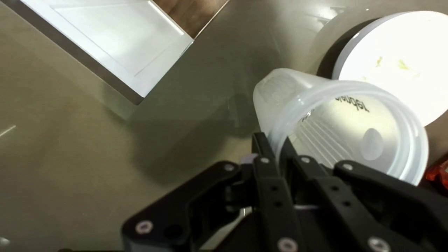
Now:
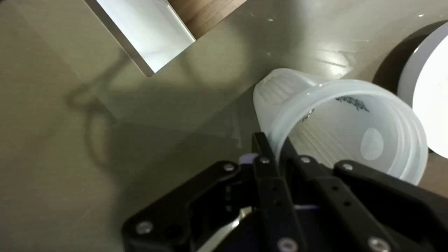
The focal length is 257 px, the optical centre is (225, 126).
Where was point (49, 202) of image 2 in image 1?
[85, 206]
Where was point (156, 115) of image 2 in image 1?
[150, 132]
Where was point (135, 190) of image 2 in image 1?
[147, 188]
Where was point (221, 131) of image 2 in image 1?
[202, 136]
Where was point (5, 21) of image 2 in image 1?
[19, 83]
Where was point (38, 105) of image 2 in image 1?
[60, 140]
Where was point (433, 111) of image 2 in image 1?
hidden
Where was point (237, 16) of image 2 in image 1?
[195, 49]
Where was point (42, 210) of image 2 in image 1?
[81, 212]
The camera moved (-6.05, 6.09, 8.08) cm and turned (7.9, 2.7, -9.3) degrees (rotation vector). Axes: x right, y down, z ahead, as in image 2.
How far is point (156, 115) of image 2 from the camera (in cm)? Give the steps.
Match in image 1: (150, 132)
Lens distortion: small
Without the rotation = (150, 132) rotated by (-7.9, -2.7, 9.3) degrees = (133, 154)
Shift in y = 154 − 115 = 39 px
Pixels from centre = 154 − 126 = 28 px
Depth = (focal length × move down − pixels from centre × move ahead) ÷ shift = (257 × 6.09 − 28 × 8.08) ÷ 39 = (1565.13 − 226.24) ÷ 39 = 1338.89 ÷ 39 = 34.3 cm
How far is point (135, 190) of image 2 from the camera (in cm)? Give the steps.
Match in image 1: (147, 188)
Lens distortion: small
Without the rotation = (147, 188) rotated by (-7.9, -2.7, 9.3) degrees = (118, 213)
Shift in y = 213 − 190 = 23 px
Pixels from centre = 213 − 126 = 87 px
Depth = (focal length × move down − pixels from centre × move ahead) ÷ shift = (257 × 6.09 − 87 × 8.08) ÷ 23 = (1565.13 − 702.96) ÷ 23 = 862.17 ÷ 23 = 37.5 cm
